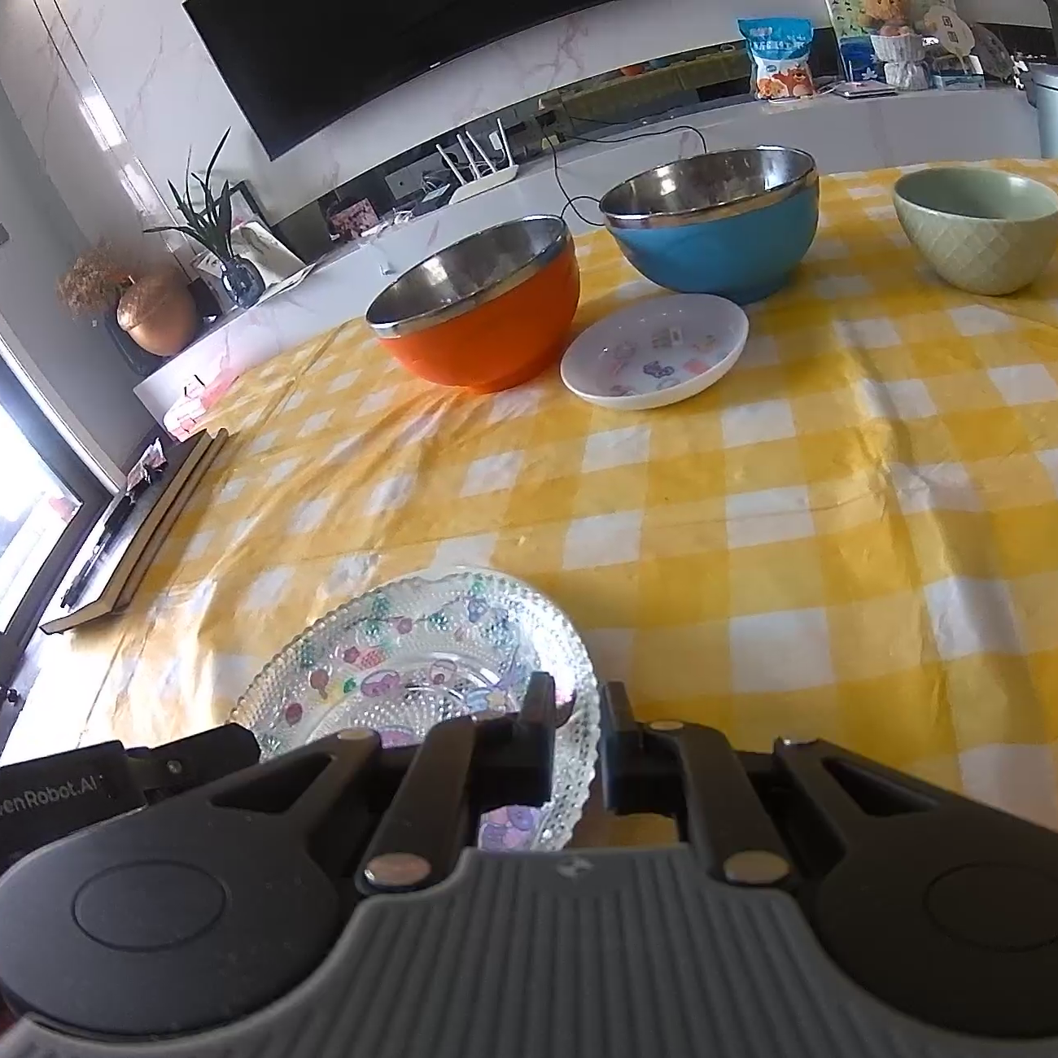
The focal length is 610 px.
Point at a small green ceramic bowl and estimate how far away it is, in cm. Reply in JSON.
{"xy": [988, 229], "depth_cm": 19.9}
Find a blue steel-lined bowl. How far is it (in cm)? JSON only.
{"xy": [726, 222], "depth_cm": 25.1}
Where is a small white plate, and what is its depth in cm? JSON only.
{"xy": [653, 354], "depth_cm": 29.6}
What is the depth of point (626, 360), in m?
0.301
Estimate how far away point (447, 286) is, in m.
0.348
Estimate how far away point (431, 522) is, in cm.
27.4
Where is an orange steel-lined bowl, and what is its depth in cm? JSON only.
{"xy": [482, 313], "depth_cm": 27.4}
